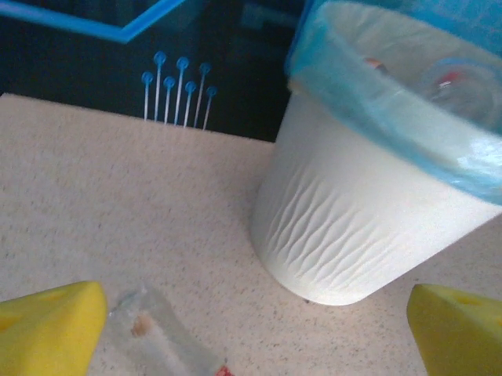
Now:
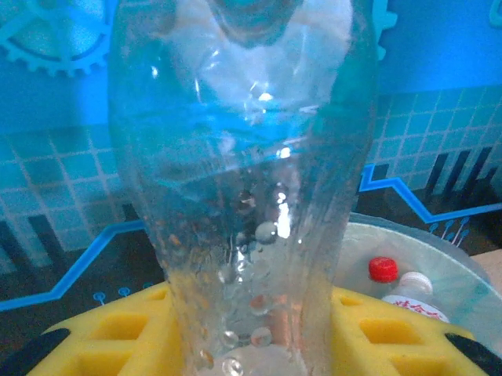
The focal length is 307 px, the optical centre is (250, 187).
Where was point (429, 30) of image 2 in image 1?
out of view
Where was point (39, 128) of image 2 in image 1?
out of view
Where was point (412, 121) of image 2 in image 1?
out of view
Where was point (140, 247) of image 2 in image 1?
[218, 14]
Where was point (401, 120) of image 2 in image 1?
out of view
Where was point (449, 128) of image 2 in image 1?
out of view
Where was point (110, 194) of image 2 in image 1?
out of view
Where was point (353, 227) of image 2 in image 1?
[430, 34]
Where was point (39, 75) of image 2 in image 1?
out of view
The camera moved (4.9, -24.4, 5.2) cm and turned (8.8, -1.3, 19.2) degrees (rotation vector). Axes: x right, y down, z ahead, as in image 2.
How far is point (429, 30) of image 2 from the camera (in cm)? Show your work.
In image 1: out of view, so can't triangulate
Depth ≈ 35.8 cm
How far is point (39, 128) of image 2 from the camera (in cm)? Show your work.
In image 1: out of view, so can't triangulate
Depth ≈ 31.1 cm
